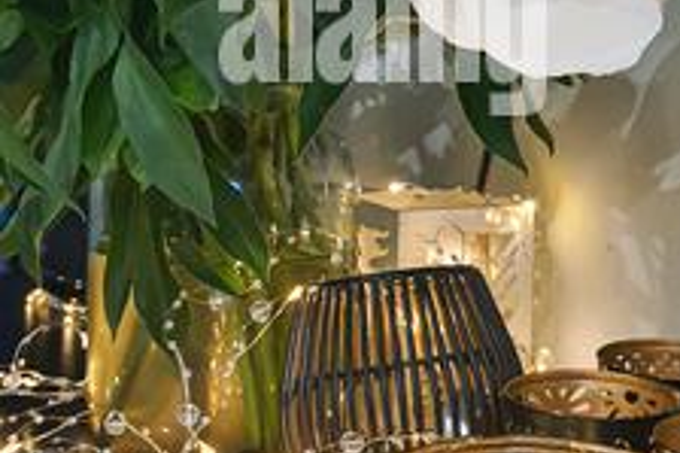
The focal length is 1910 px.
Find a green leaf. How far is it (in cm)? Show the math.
Pixel: (74, 101)
Endpoints: (53, 211), (101, 16)
Size in pixels = √((101 − 53)² + (211 − 16)²) = 201 px
Physical size ≈ 8.0 cm
Depth = focal length × physical size ÷ size in pixels = 1910 × 8.0 ÷ 201 = 76.0 cm
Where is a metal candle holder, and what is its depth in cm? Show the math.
Pixel: (396, 360)
Endpoints: (283, 390), (505, 332)
Size in pixels = √((505 − 283)² + (390 − 332)²) = 229 px
Physical size ≈ 11.3 cm
Depth = focal length × physical size ÷ size in pixels = 1910 × 11.3 ÷ 229 = 94.2 cm
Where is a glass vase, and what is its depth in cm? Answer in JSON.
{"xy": [220, 329], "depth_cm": 101.7}
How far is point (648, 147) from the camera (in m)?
1.105
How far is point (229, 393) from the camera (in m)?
1.026
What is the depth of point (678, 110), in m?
1.076
